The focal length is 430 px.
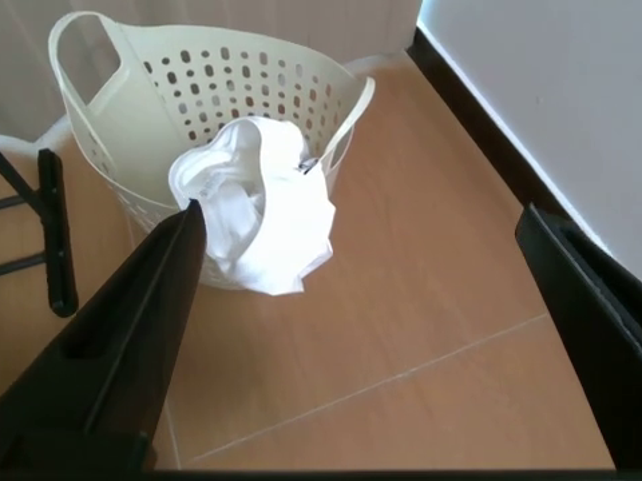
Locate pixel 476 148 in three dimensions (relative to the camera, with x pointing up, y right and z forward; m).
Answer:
(0.226, 0.386, 1.065)

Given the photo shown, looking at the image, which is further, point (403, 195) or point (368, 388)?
point (403, 195)

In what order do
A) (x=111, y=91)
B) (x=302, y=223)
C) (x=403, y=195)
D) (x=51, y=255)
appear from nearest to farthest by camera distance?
(x=302, y=223) → (x=111, y=91) → (x=51, y=255) → (x=403, y=195)

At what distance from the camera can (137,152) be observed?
79.1 cm

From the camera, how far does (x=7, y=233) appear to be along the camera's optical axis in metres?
0.891

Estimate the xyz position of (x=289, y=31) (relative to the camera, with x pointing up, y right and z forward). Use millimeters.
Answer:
(497, -73, 1034)

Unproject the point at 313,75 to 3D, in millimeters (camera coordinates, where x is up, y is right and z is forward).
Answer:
(285, -12, 750)

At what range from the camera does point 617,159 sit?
0.739 meters

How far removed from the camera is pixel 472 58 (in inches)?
39.86

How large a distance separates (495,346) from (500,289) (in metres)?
0.124

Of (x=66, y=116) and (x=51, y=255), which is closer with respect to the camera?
(x=51, y=255)

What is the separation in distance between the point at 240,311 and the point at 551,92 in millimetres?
732

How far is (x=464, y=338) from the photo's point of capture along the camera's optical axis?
2.646 ft

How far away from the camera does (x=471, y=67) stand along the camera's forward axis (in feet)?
3.377

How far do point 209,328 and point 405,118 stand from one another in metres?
0.711

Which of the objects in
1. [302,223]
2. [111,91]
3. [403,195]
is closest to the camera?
[302,223]

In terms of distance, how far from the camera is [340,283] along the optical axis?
2.811 feet

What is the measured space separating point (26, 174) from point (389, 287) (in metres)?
0.832

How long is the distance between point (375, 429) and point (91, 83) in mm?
913

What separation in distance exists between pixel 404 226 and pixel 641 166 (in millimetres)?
430

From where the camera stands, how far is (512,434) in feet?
2.347

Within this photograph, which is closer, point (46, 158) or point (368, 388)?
point (368, 388)

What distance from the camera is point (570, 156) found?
0.831m
